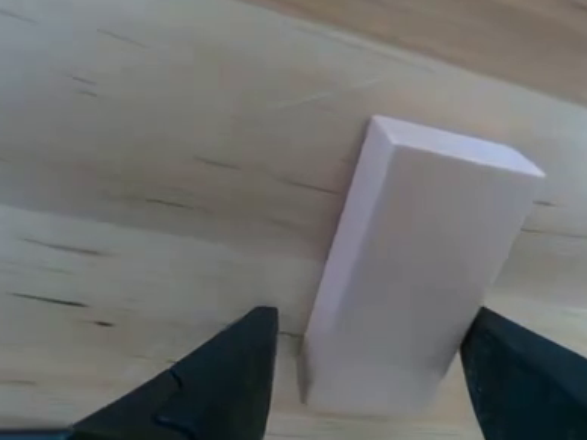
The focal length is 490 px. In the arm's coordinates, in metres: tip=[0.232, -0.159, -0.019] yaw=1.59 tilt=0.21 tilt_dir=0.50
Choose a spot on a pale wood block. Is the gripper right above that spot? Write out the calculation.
Pale wood block: at (444, 189)
Going straight down, the gripper lands at: (370, 325)
Gap right in the picture: about 0.009 m
Gap up in the picture: about 0.038 m
Picture right, in the arm's axes = (cos(yaw), sin(yaw)) = (cos(1.59), sin(1.59)) = (-0.019, 1.000)
Picture up, in the arm's axes = (-sin(yaw), cos(yaw)) = (-1.000, -0.019)
Move = gap right * picture right + gap up * picture up = 0.009 * (-0.019, 1.000) + 0.038 * (-1.000, -0.019) = (-0.038, 0.008) m
Goal = tip + move = (0.232, -0.159) + (-0.038, 0.008) = (0.194, -0.151) m
Length of the move = sqrt((-0.038)^2 + 0.008^2) = 0.039 m
Lined up (within 0.02 m)? 0.039 >= 0.02, so no
